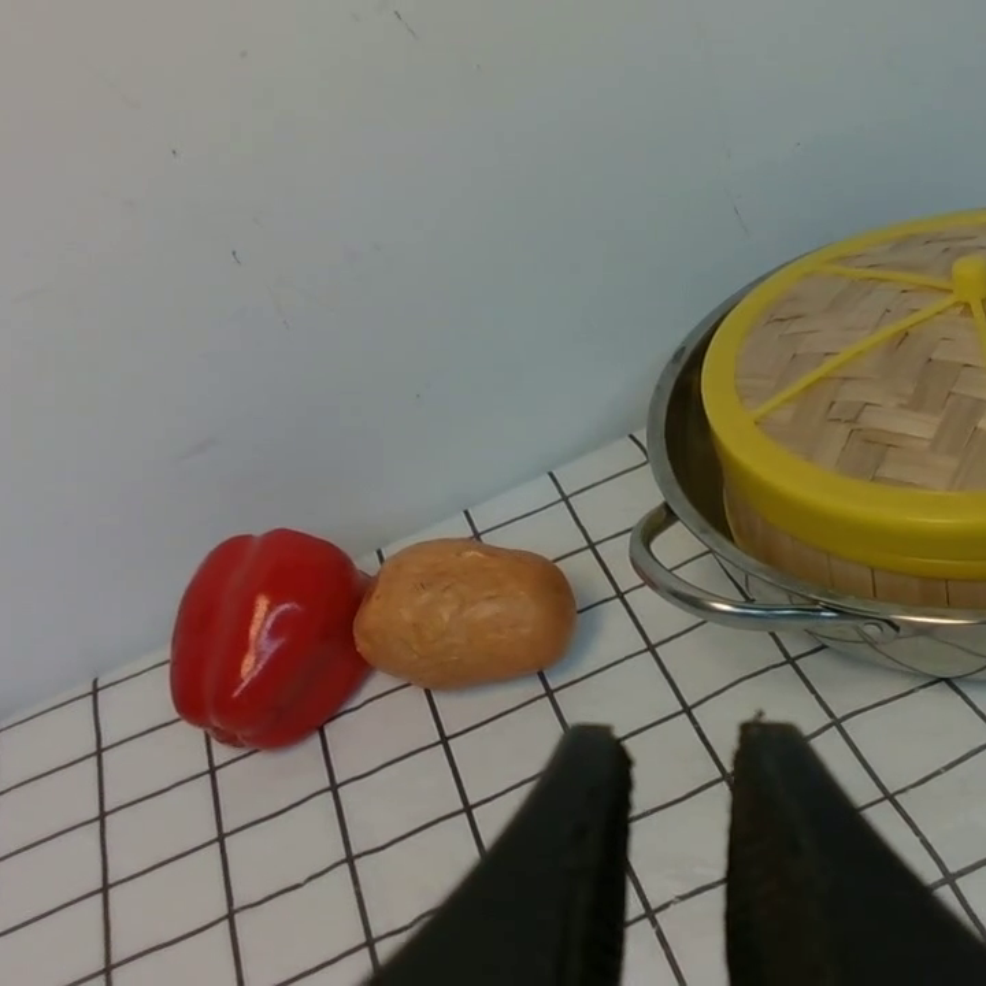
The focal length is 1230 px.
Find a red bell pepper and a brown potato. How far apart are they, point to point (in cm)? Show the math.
Red bell pepper: pixel (271, 668), depth: about 49.7 cm
Brown potato: pixel (466, 611), depth: about 49.2 cm
Offset in the image plane: about 8.2 cm
Depth offset = 49.7 - 49.2 = 0.5 cm
Straight-line distance = sqrt(offset in the image plane^2 + depth offset^2) = sqrt(8.2^2 + 0.5^2) = 8.2 cm
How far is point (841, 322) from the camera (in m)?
0.516
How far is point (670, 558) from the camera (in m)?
0.565
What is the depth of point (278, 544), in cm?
51.3
